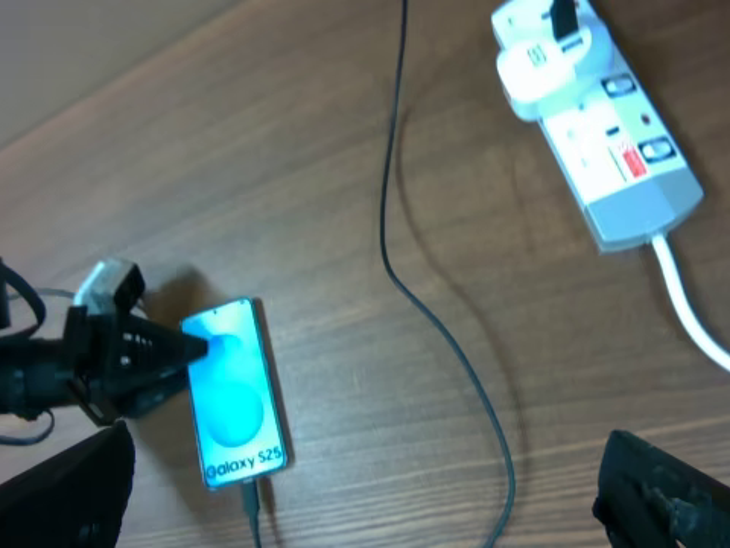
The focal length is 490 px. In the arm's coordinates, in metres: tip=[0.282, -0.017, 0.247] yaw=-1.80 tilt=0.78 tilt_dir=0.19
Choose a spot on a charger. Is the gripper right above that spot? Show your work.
Charger: pixel (572, 89)
Going straight down, the gripper lands at: (511, 422)
Offset right in the picture ≈ 0.056 m
Offset up in the picture ≈ 0.208 m
Picture right, in the arm's axes = (cos(yaw), sin(yaw)) = (cos(-1.80), sin(-1.80)) = (-0.227, -0.974)
Picture up, in the arm's axes = (-sin(yaw), cos(yaw)) = (0.974, -0.227)
Move = offset right × picture right + offset up × picture up = 0.056 × (-0.227, -0.974) + 0.208 × (0.974, -0.227) = (0.190, -0.102) m
Goal = tip + move = (0.282, -0.017) + (0.190, -0.102) = (0.472, -0.119) m
Length of the move = √(0.190² + (-0.102)²) = 0.216 m
Lined up (within 0.02 m)? 0.216 ≥ 0.02, so no
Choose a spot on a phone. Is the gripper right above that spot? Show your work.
Phone: pixel (230, 387)
Going straight down, the gripper lands at: (511, 422)
Offset right in the picture ≈ -0.224 m
Offset up in the picture ≈ 0.024 m
Picture right, in the arm's axes = (cos(yaw), sin(yaw)) = (cos(-1.80), sin(-1.80)) = (-0.227, -0.974)
Picture up, in the arm's axes = (-sin(yaw), cos(yaw)) = (0.974, -0.227)
Move = offset right × picture right + offset up × picture up = -0.224 × (-0.227, -0.974) + 0.024 × (0.974, -0.227) = (0.074, 0.213) m
Goal = tip + move = (0.282, -0.017) + (0.074, 0.213) = (0.356, 0.196) m
Length of the move = √(0.074² + 0.213²) = 0.225 m
Lined up (within 0.02 m)? 0.225 ≥ 0.02, so no
